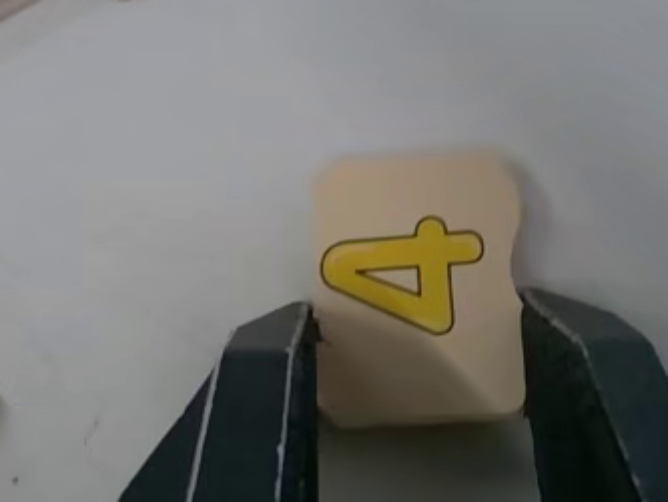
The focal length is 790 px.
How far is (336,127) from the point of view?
0.391 feet

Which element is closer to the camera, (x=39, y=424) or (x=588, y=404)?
(x=588, y=404)

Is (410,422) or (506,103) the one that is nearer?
(410,422)

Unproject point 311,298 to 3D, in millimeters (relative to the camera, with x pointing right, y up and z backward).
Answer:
(-3, -7, -108)

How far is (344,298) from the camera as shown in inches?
4.03

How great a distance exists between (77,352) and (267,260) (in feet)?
0.093

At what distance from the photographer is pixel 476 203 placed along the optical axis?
0.108 metres

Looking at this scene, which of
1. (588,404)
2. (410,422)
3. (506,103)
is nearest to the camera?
(588,404)

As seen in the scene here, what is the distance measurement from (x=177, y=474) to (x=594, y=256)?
68 mm

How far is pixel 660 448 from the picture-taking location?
6.4cm

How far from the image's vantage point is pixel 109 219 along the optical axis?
11.4 centimetres

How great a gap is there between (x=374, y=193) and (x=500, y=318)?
24mm

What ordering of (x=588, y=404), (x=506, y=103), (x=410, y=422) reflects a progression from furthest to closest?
(x=506, y=103)
(x=410, y=422)
(x=588, y=404)

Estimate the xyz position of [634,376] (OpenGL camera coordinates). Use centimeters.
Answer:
(2.8, -1.2, -7.2)

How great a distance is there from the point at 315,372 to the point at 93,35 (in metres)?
0.069

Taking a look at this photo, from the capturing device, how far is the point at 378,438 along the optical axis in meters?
0.100

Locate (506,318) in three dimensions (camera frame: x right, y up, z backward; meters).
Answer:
(0.022, -0.009, -0.100)

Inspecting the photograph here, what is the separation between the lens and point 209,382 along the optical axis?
0.259 feet

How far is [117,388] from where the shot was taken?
0.104 meters

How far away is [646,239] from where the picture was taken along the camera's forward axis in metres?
0.110

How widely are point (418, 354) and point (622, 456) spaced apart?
0.037 m

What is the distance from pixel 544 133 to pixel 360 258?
0.036m

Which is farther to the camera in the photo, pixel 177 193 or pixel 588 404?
pixel 177 193
